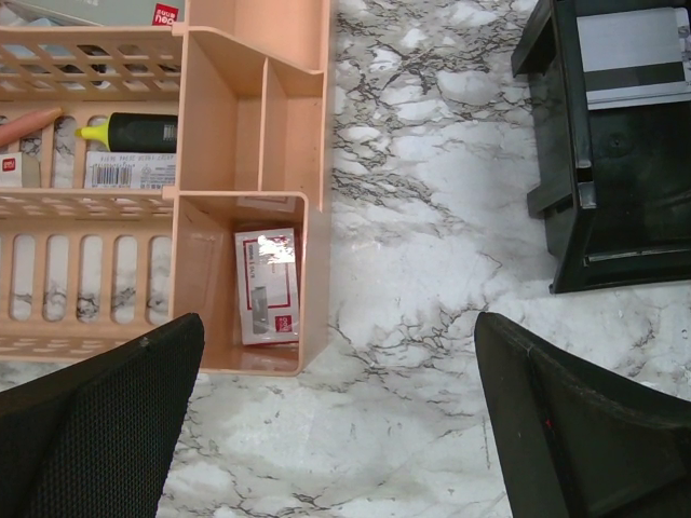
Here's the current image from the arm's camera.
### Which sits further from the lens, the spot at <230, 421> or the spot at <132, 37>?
the spot at <230, 421>

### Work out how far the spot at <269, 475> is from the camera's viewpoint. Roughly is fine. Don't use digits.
thirty centimetres

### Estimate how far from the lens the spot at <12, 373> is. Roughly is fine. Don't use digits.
thirty-two centimetres

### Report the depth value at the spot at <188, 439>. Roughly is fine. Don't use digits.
thirty centimetres

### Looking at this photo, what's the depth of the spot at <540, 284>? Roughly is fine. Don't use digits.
twenty-nine centimetres

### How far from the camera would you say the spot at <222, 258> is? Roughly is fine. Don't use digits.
twenty-eight centimetres

